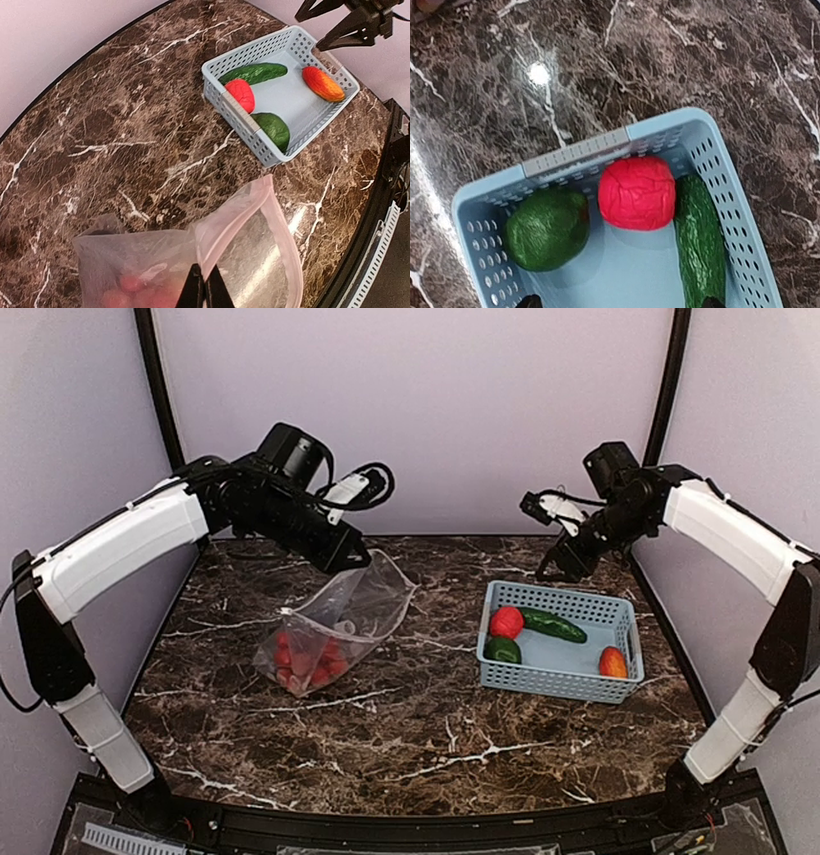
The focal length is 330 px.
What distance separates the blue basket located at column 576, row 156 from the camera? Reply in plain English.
Depth: 230 millimeters.
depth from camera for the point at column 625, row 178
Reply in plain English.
About 249 millimeters from the camera.
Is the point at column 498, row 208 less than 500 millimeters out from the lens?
Yes.
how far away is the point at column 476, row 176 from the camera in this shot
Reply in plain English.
I'd estimate 311 millimeters.
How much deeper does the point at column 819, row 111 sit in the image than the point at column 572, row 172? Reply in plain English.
About 59 millimeters.
